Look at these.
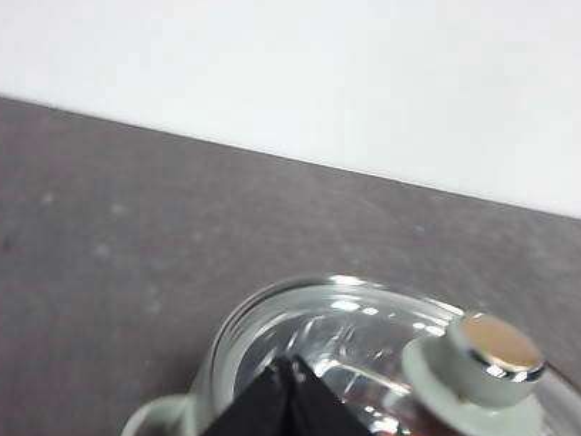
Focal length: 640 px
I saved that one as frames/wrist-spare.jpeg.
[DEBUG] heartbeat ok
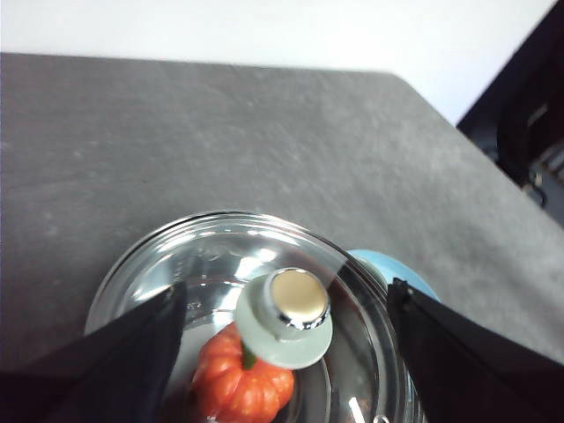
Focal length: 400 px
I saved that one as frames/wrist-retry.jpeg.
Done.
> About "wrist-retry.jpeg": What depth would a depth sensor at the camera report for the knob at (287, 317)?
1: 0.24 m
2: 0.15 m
1
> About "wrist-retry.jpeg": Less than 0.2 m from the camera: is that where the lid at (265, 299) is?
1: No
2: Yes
1
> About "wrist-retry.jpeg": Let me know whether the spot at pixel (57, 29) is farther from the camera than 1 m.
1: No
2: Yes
1
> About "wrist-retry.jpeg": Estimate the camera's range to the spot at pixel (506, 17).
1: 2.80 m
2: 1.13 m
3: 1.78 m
2
